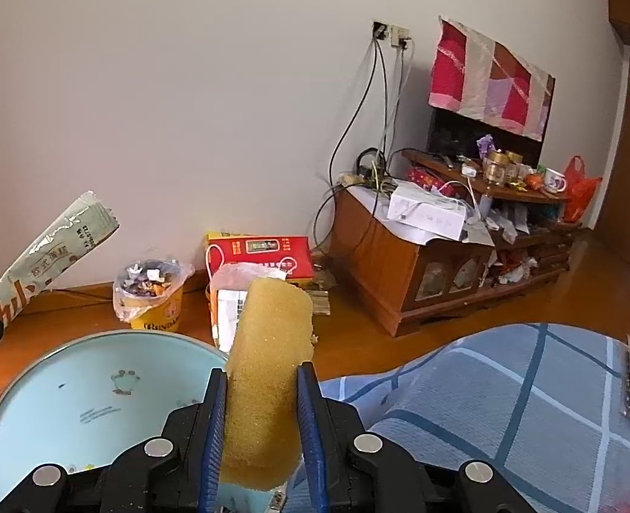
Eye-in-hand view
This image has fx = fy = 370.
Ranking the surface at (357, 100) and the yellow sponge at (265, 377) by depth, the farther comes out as the surface at (357, 100).
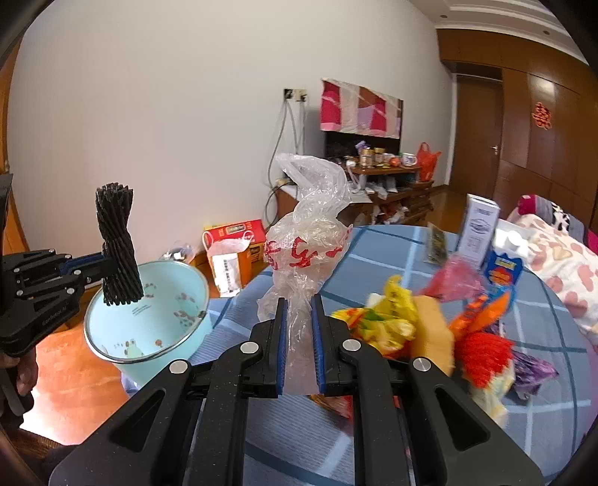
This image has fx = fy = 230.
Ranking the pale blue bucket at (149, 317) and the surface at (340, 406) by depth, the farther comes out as the pale blue bucket at (149, 317).
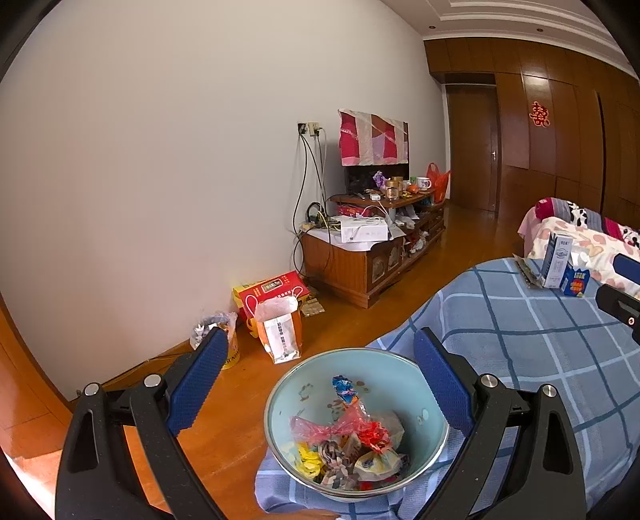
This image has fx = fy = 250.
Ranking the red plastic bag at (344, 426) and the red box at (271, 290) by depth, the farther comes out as the red box.
